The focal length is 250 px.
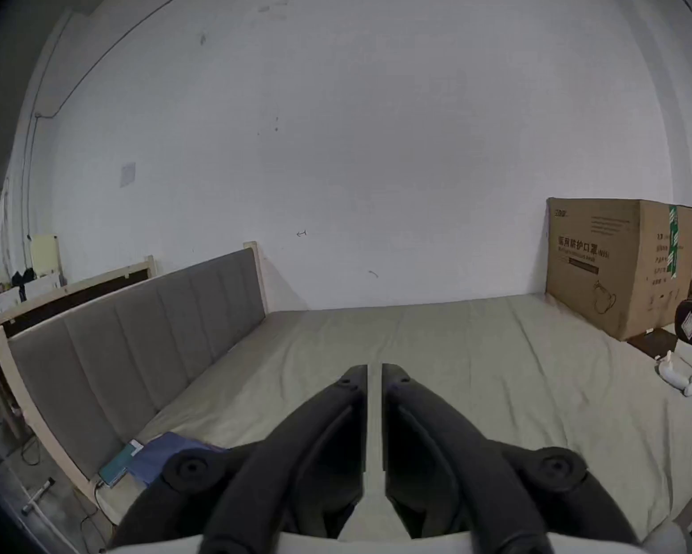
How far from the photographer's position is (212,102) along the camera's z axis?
3.594ft

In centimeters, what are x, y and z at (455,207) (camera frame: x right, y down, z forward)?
(50.0, -32.1, 106.1)

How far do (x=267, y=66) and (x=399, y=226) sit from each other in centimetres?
112.6

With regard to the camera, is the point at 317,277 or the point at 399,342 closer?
the point at 399,342

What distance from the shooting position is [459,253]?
111.2 cm

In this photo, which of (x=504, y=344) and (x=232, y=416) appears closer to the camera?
(x=232, y=416)

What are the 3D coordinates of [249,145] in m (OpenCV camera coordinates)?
(-0.515, -0.666, 1.136)

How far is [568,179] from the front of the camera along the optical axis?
0.890m

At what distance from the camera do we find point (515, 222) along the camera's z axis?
1.023m

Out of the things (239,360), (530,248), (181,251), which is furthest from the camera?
(181,251)

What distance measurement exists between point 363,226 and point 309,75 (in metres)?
0.833

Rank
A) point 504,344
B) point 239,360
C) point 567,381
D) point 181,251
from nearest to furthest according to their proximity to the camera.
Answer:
1. point 567,381
2. point 504,344
3. point 239,360
4. point 181,251

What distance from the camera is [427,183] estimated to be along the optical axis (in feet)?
3.463

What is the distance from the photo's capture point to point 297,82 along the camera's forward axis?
3.317 feet

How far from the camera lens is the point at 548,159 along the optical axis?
2.918ft

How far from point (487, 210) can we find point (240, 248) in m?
1.273

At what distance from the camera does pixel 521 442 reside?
35.4cm

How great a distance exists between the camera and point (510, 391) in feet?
1.656

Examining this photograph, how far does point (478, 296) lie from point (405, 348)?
0.581m

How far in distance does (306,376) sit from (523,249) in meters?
1.141

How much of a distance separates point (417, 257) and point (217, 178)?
113.5 centimetres

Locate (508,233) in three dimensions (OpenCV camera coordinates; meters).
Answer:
(0.786, -0.206, 1.042)

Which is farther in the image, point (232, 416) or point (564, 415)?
point (232, 416)
